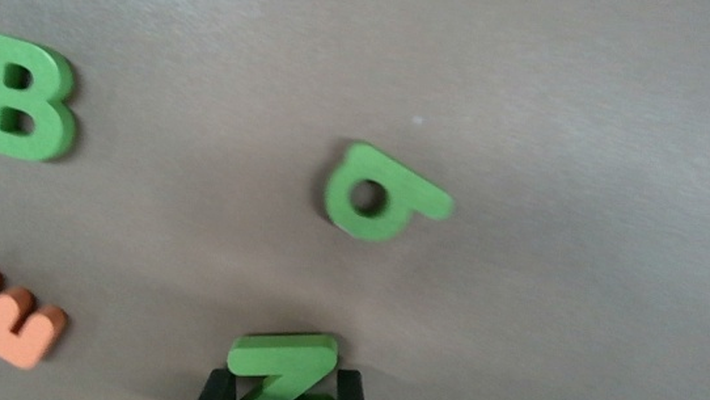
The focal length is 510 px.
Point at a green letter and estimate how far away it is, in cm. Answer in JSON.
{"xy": [1, 96], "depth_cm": 13.3}
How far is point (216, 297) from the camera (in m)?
0.156
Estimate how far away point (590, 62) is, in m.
0.138
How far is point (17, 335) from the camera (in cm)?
15.2
